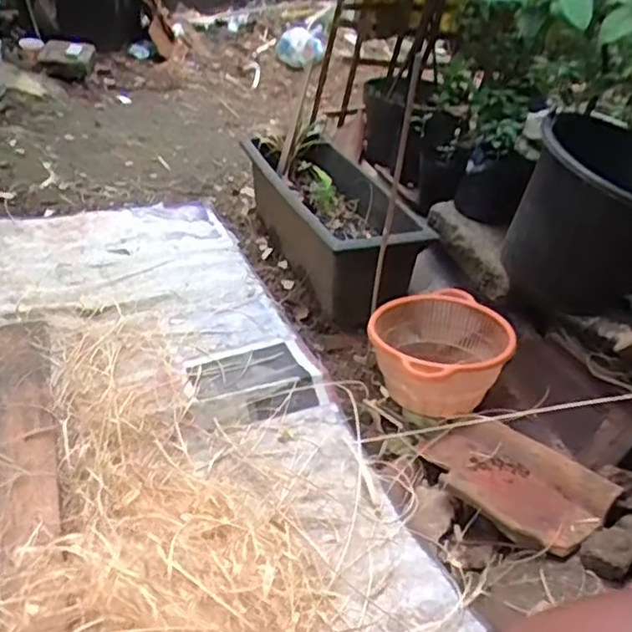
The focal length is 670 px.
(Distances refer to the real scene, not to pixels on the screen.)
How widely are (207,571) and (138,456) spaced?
0.926 feet

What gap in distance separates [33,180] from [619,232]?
4.600 feet

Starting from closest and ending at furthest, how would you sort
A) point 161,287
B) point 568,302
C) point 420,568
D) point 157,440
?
1. point 420,568
2. point 157,440
3. point 568,302
4. point 161,287

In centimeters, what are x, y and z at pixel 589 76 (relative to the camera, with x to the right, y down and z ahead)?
(61.1, -53.5, 149.5)

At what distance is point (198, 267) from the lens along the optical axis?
4.979 ft

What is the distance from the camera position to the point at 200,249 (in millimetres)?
1593

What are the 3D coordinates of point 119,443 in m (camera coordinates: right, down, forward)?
(-0.298, 0.194, 1.018)

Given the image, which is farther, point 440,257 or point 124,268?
point 124,268

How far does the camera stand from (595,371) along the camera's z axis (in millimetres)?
1093

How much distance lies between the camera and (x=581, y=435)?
1065 mm

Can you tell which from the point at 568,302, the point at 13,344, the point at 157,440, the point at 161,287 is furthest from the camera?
the point at 161,287

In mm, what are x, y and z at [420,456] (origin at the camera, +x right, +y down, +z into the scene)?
(166, 222, 1056)

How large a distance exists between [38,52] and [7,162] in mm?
930

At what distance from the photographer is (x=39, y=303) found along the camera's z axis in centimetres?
138.6

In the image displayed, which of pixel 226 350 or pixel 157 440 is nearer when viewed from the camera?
pixel 157 440

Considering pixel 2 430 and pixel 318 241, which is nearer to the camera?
pixel 2 430

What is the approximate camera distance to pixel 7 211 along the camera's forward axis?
163.5 cm

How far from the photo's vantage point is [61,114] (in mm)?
2183

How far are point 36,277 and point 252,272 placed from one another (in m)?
0.469

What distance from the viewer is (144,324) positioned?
1.349m

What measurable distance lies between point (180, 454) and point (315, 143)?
0.903 metres

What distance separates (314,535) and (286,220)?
716 mm

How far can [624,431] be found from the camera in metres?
1.017
